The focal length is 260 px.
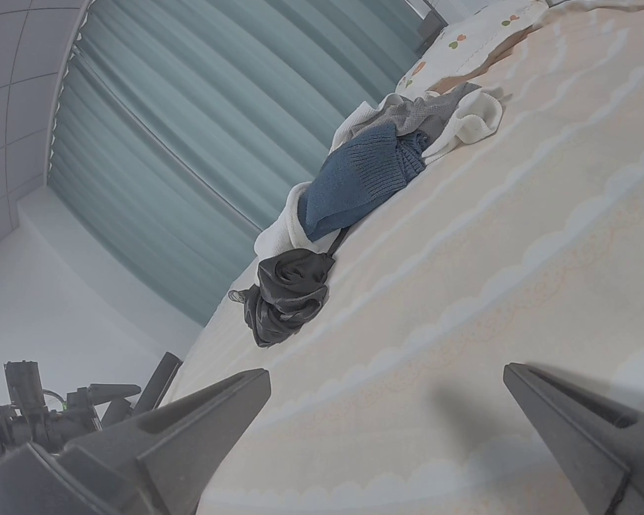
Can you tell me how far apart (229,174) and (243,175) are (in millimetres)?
106

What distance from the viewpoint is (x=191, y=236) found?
82.67 inches

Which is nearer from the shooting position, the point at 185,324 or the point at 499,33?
the point at 499,33

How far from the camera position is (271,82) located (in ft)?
4.357

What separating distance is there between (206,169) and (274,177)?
1.684 feet

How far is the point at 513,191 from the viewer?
14.2 cm

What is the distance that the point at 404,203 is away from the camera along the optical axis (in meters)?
0.289

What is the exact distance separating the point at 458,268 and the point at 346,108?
146.5 centimetres

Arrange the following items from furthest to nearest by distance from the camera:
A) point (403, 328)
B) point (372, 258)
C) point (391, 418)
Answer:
point (372, 258), point (403, 328), point (391, 418)

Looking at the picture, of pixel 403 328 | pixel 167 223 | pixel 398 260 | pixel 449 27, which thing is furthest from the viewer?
pixel 167 223

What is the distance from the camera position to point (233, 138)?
5.146 ft

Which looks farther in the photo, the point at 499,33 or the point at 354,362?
the point at 499,33

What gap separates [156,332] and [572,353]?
10.240ft

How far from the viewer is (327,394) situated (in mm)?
182

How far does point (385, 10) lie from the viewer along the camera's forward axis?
3.217 feet

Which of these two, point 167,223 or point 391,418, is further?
point 167,223

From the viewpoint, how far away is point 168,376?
2.345m

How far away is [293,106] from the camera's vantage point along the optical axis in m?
1.391

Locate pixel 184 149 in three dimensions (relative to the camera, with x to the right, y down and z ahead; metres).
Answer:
(-0.993, -0.729, 1.675)

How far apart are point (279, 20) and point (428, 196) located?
1554 millimetres

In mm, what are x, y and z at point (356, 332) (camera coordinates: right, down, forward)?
(26, 61, 204)

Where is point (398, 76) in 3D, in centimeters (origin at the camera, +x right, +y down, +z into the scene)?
(38.0, -99.7, 117.2)

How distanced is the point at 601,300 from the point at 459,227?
0.119 metres
